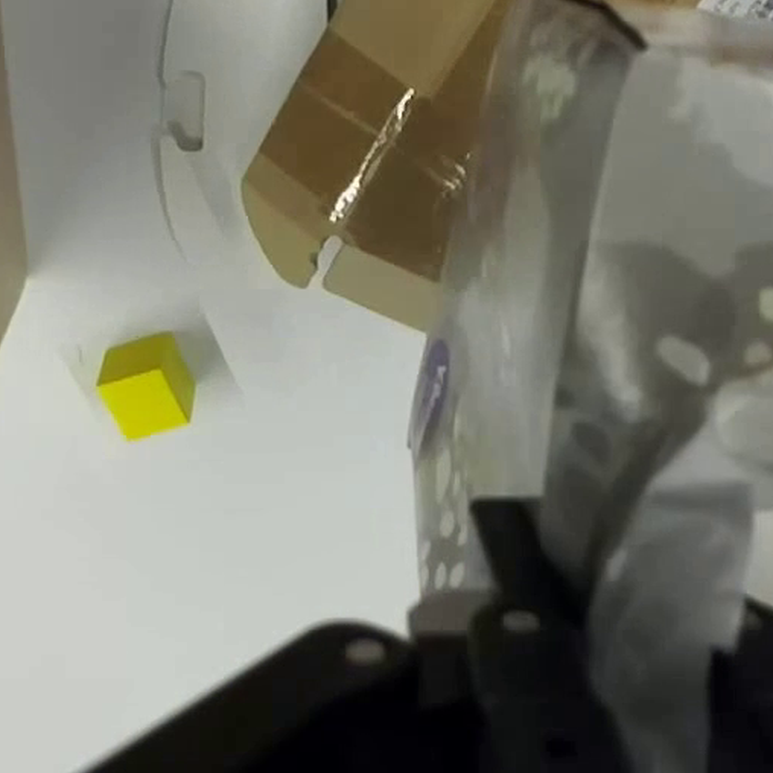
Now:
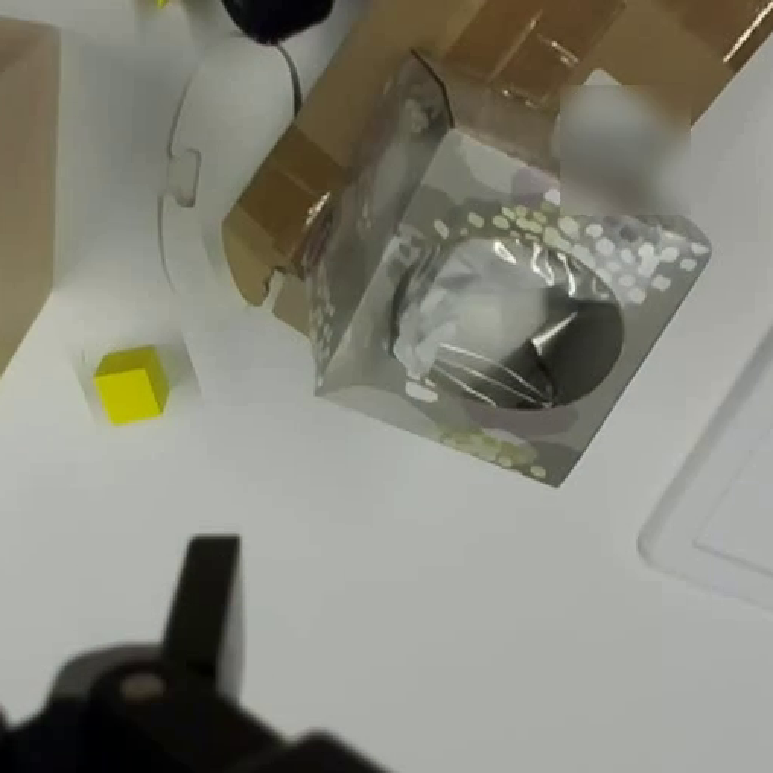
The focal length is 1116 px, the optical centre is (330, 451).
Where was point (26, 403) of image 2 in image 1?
[15, 419]
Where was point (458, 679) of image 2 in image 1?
hidden
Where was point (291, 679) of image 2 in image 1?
hidden
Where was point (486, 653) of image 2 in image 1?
hidden
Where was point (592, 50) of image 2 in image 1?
out of view
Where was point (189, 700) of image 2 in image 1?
on the gripper
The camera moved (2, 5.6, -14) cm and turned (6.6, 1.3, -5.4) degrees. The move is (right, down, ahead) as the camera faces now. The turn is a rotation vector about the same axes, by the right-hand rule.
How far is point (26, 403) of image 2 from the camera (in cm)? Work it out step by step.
Same point in image 1: (15, 419)
Lens distortion: small
Corrected for the turn = (15, 419) rotated by (-6.6, -1.3, 5.4) degrees = (-15, 517)
Shift in y = 517 - 403 = 114 px
Pixels from centre = 517 - 451 = 66 px
Depth = (focal length * move down - pixels from centre * move ahead) / shift = (1116 * 5.6 - 66 * (-14)) / 114 = (6249.6 - (-924)) / 114 = 7173.6 / 114 = 62.9 cm
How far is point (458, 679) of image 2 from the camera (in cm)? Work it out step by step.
Same point in image 1: hidden, so can't triangulate
Depth ≈ 73.2 cm
